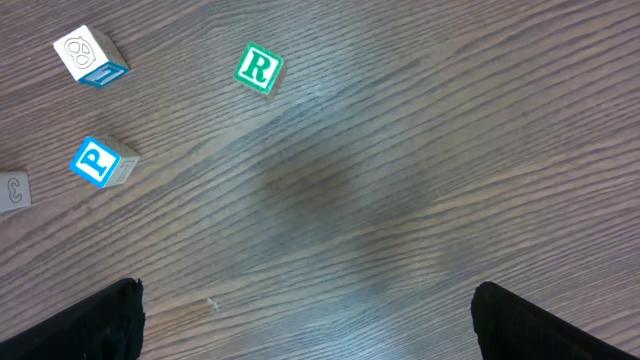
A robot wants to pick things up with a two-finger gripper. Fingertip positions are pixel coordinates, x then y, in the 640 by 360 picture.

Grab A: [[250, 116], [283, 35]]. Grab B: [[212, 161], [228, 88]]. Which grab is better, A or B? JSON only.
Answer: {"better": "A", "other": "misses"}

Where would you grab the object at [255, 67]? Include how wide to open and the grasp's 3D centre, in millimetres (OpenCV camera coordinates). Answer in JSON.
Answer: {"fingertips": [[234, 59], [291, 89]], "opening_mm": 51, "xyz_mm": [-43, -84, 261]}

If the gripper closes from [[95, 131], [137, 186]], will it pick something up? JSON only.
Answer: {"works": true}

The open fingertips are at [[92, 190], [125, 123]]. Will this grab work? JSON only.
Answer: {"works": true}

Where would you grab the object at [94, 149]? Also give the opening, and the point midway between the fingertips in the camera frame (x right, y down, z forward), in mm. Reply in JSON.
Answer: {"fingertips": [[93, 197], [134, 121]], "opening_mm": 74, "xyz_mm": [-168, -15, 266]}

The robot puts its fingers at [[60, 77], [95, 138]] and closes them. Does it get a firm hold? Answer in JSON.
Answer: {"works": false, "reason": "misses"}

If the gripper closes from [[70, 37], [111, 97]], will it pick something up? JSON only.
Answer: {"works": true}

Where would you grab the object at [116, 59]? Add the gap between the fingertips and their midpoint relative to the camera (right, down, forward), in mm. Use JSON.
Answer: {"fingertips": [[64, 85], [135, 28]], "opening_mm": 73, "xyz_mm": [-173, -97, 256]}

